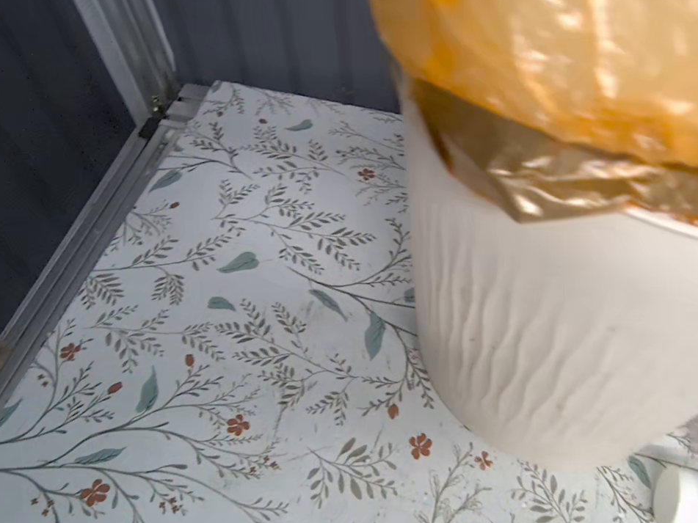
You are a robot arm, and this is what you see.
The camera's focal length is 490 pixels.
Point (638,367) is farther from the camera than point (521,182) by 5.8 cm.
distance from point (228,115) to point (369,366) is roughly 30.5 cm
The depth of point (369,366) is 37.5 cm.
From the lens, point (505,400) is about 26.0 cm away.
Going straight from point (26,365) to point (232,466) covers 17.3 cm.
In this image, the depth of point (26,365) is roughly 40.6 cm.
